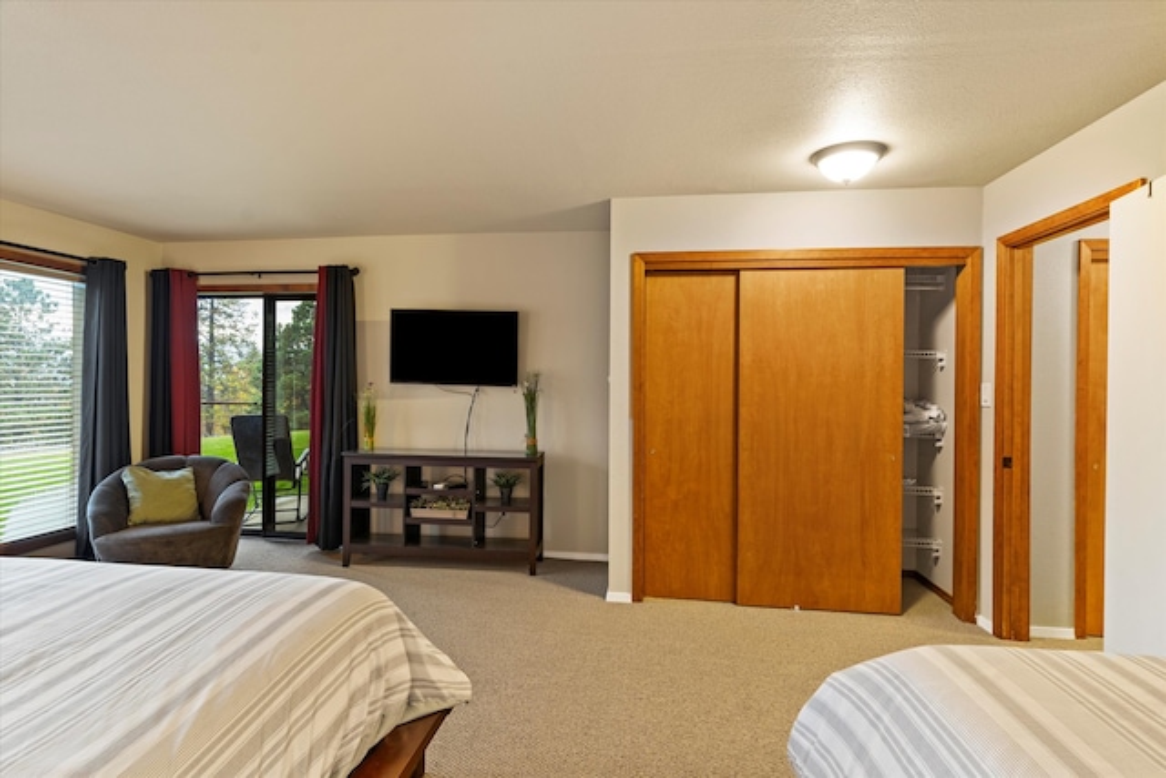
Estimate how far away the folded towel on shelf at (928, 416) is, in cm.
365.2
